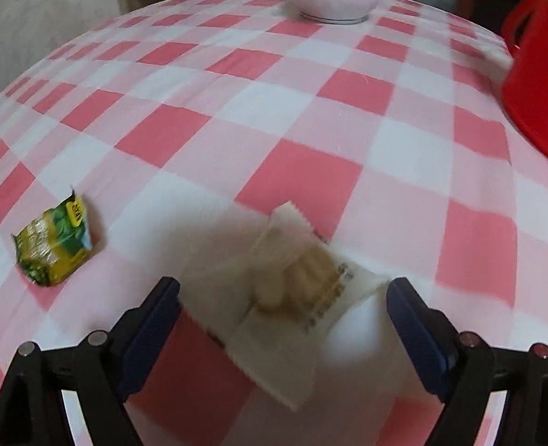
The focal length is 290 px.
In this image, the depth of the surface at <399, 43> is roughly 28.1 cm.
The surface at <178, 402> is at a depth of 10.3 cm.
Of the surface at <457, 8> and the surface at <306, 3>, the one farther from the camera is the surface at <457, 8>.
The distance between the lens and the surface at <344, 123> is 18.9 cm.
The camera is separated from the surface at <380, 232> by 14.1 cm.
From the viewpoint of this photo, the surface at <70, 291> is 12.9 cm away.
